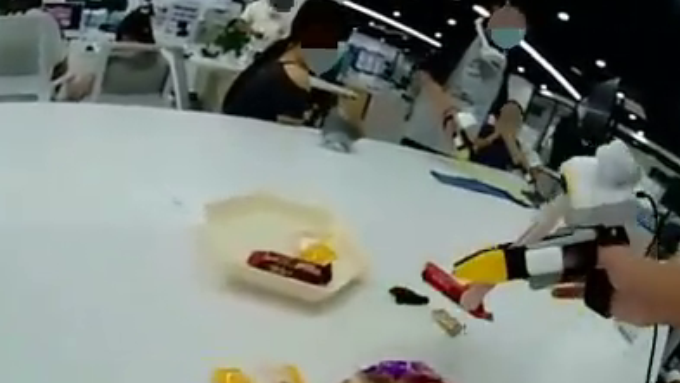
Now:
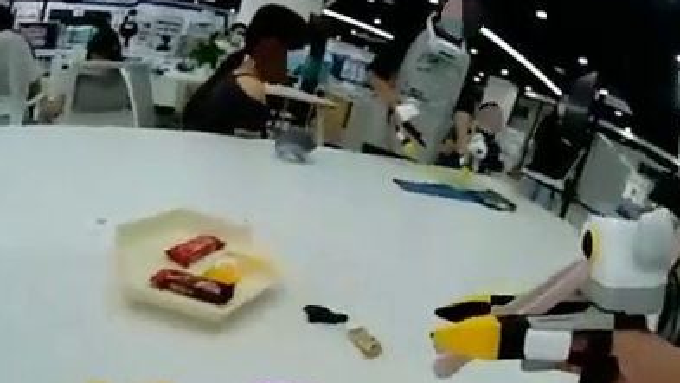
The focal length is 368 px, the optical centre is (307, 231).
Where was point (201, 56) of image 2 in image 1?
[226, 43]
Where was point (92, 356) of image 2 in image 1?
[204, 337]
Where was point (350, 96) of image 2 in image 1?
[369, 87]
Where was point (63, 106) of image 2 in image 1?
[91, 87]
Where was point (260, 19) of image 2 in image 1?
[305, 10]
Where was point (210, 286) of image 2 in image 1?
[308, 268]
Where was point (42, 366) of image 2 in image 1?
[150, 351]
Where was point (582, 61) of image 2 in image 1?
[600, 64]
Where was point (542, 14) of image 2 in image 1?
[564, 16]
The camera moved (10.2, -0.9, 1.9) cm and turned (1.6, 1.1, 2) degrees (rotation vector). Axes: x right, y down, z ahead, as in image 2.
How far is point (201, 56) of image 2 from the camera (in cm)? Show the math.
Match in image 1: (226, 43)
Lens distortion: too large to triangulate
Depth by eye ≈ 284.6 cm
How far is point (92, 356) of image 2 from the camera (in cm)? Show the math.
Match in image 1: (204, 337)
Lens distortion: too large to triangulate
Depth by eye ≈ 27.7 cm
